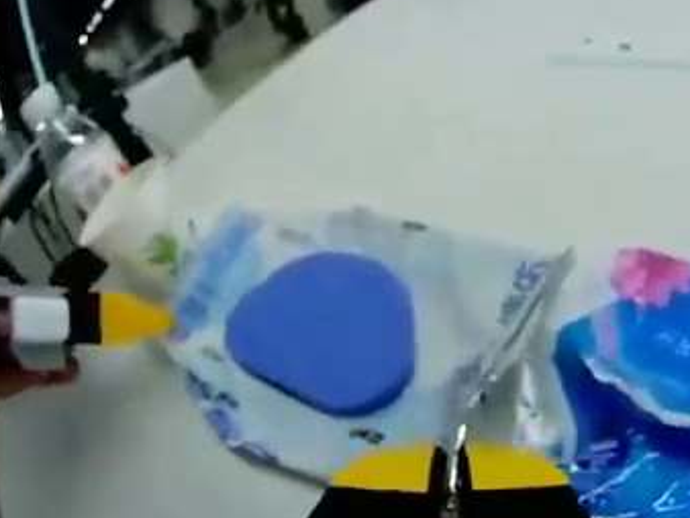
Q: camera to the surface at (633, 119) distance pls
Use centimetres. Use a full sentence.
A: From the lens, the surface at (633, 119) is about 19.3 cm away.
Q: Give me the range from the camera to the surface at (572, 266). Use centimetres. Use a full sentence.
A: From where the picture was taken, the surface at (572, 266) is about 15.6 cm away.
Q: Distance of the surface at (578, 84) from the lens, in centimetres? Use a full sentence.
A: Relative to the camera, the surface at (578, 84) sits at a depth of 23.9 cm.
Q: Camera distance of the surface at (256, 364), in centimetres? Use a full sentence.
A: The distance from the camera to the surface at (256, 364) is 19.3 cm.
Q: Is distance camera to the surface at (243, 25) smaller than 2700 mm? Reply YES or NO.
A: NO
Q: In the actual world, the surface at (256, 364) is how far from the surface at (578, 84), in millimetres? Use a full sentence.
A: The real-world distance between the surface at (256, 364) and the surface at (578, 84) is approximately 257 mm.
